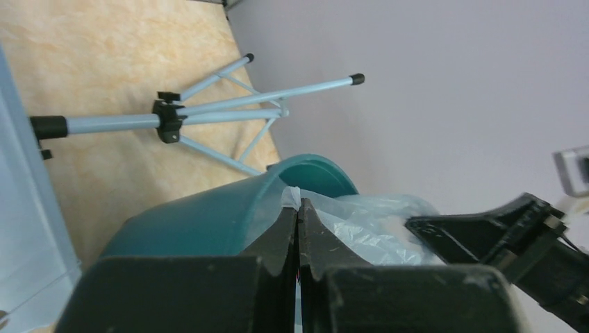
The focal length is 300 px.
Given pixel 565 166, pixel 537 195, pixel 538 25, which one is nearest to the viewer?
pixel 565 166

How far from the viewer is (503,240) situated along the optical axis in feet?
0.876

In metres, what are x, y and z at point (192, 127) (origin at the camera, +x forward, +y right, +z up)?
(0.510, -0.183, 0.067)

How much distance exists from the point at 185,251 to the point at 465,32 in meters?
0.544

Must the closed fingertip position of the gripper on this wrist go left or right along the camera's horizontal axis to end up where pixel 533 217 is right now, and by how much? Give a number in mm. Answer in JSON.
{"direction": "right", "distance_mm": 202}

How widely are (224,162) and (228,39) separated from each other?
283 mm

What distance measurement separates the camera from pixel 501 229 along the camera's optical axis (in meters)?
0.273

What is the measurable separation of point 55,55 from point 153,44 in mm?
147

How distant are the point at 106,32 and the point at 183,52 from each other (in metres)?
0.126

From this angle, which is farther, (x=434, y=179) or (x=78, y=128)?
(x=434, y=179)

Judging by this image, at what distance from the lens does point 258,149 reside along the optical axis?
0.647 meters

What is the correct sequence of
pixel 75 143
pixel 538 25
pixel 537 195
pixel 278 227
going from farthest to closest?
pixel 537 195 → pixel 538 25 → pixel 75 143 → pixel 278 227

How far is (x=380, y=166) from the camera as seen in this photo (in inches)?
25.74

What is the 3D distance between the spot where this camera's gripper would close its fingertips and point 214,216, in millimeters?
115

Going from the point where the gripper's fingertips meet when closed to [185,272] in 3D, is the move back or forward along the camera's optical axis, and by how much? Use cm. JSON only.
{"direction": "back", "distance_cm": 11.7}

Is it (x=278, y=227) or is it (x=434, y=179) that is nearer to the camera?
(x=278, y=227)

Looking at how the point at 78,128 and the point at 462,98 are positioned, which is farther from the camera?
the point at 462,98

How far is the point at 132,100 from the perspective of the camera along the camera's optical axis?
0.433 meters

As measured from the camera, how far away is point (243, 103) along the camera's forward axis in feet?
1.449

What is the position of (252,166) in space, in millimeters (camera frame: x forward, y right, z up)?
(620, -97, 1)

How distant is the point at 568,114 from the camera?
1.558ft

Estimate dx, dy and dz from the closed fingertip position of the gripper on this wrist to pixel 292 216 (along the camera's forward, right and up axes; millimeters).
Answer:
(-33, -3, 0)

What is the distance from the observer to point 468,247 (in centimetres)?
29.1

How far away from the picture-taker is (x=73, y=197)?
0.351 m

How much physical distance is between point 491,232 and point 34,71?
51.7 centimetres

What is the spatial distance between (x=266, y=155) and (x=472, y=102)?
1.361 ft

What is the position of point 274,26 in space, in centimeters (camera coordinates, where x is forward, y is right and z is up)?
(66.5, -5.5, 31.3)
